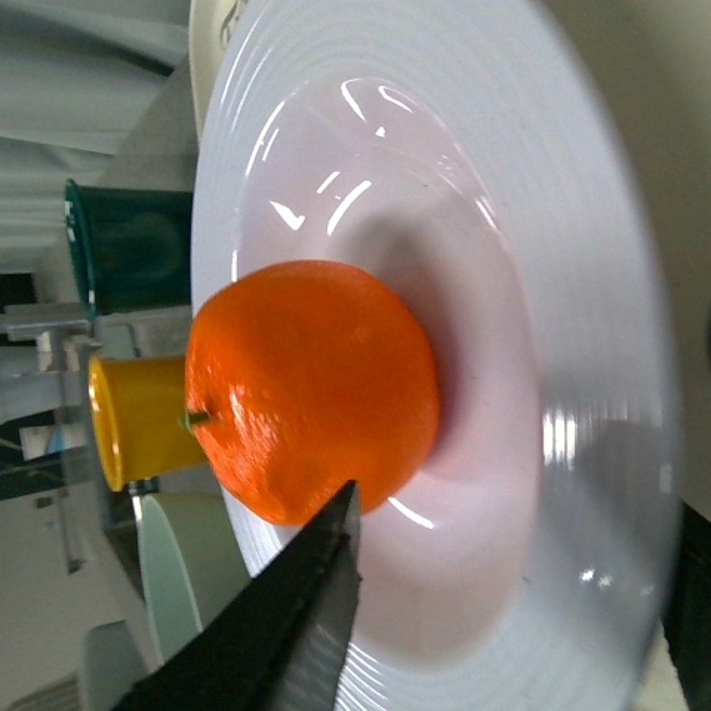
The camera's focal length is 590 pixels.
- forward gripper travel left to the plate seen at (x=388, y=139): 8.3 centimetres.
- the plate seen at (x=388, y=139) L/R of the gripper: Left.
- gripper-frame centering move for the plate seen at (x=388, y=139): Left: 2.1 centimetres, up: 4.4 centimetres.
